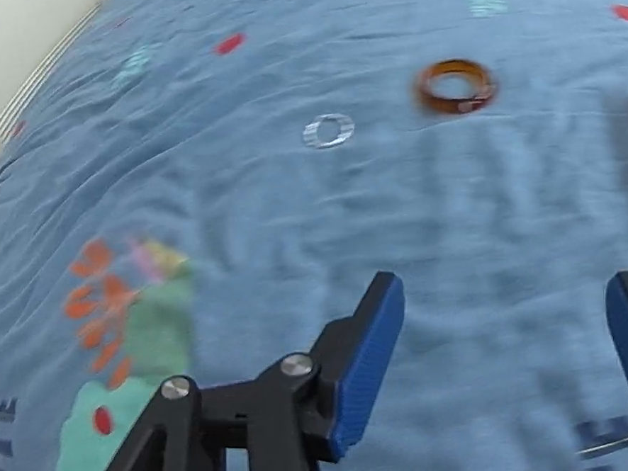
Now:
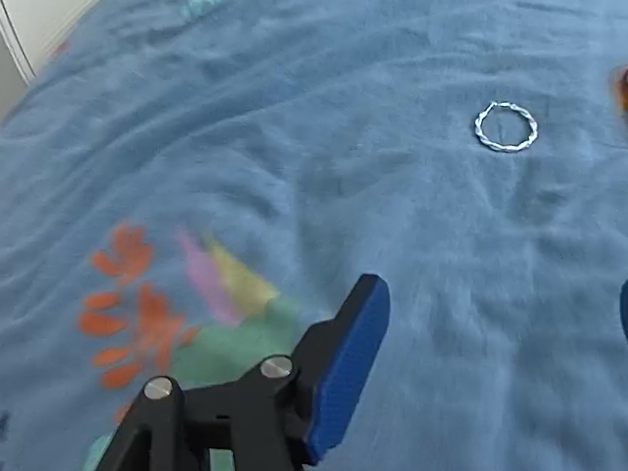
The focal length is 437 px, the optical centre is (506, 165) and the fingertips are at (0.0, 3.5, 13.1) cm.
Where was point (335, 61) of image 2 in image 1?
[218, 106]
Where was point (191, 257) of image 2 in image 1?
[134, 250]
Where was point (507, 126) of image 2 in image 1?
[325, 131]
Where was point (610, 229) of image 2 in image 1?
[393, 187]
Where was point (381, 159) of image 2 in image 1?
[245, 167]
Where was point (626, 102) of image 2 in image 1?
[421, 96]
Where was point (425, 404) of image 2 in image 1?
[270, 312]
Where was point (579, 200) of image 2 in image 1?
[372, 171]
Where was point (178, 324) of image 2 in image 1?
[129, 293]
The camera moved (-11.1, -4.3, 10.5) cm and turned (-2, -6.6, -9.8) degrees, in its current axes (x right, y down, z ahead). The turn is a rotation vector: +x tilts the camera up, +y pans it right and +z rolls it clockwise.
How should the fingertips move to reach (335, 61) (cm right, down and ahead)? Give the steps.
Same point in image 1: (218, 106)
Lens distortion: too large to triangulate
Estimated depth ≈ 31.0 cm
Right of the camera ≈ -13.1 cm
Down from the camera ≈ -8.0 cm
Offset = (right, down, depth) - fingertips = (-13.1, -8.0, 31.0) - (0.0, 3.5, 13.1) = (-13.1, -11.5, 17.9) cm
Between the fingers? no
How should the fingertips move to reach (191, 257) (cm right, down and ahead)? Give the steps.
Same point in image 1: (134, 250)
Lens distortion: too large to triangulate
Estimated depth ≈ 20.4 cm
Right of the camera ≈ -18.6 cm
Down from the camera ≈ 5.4 cm
Offset = (right, down, depth) - fingertips = (-18.6, 5.4, 20.4) - (0.0, 3.5, 13.1) = (-18.6, 1.9, 7.3) cm
Between the fingers? no
